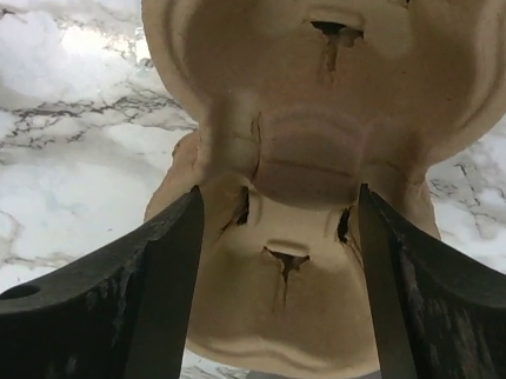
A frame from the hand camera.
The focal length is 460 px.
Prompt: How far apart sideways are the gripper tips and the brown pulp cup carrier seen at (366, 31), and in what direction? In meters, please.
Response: Something like 0.030 meters right.

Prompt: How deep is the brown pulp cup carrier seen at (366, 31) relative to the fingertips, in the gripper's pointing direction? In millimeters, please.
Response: That'd be 50 millimeters.

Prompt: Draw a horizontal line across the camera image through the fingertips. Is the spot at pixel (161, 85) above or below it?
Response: The spot at pixel (161, 85) appears above the fingertips in the camera image.

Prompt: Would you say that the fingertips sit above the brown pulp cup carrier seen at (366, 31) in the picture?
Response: No.

